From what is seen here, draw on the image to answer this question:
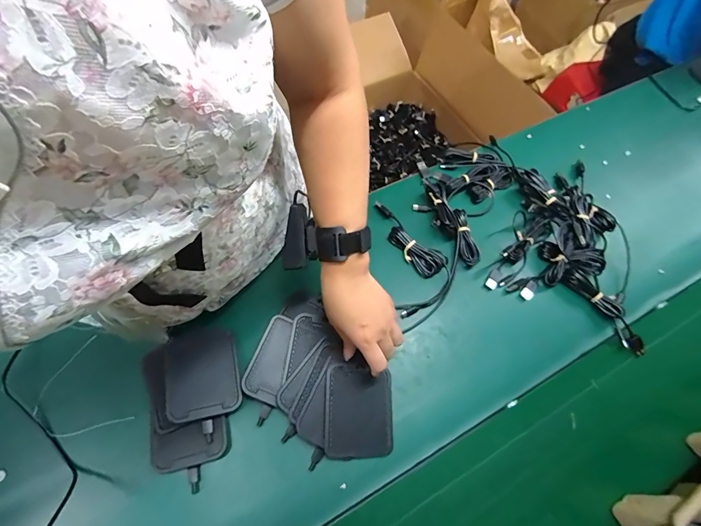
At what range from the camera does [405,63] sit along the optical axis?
3.718ft

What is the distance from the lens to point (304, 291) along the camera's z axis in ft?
1.619

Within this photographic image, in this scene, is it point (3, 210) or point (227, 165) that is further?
point (227, 165)

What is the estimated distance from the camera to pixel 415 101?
1167 millimetres

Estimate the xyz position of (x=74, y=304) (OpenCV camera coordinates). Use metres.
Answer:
(-0.143, 0.021, 0.192)

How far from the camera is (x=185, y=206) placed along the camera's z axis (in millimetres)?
215

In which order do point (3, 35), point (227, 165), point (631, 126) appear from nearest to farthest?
point (3, 35) < point (227, 165) < point (631, 126)

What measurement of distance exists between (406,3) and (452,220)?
0.925m

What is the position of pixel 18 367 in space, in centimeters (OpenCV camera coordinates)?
(-38.6, 12.1, 43.0)

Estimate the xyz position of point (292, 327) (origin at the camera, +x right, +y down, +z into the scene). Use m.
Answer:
(-0.072, 0.081, 0.464)

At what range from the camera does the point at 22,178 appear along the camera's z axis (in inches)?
5.84

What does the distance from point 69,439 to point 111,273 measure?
0.340m

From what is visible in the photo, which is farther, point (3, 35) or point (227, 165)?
point (227, 165)

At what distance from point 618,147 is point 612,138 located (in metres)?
0.025

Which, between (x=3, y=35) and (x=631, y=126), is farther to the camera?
(x=631, y=126)

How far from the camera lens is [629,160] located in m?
0.664

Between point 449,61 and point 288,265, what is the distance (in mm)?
941

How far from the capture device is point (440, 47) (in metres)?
1.072

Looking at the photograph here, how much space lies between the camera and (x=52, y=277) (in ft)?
0.587

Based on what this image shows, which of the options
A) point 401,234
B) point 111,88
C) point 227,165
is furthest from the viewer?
point 401,234

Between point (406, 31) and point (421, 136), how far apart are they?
32.6 cm

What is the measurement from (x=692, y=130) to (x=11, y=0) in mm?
975

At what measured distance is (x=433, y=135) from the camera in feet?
3.789
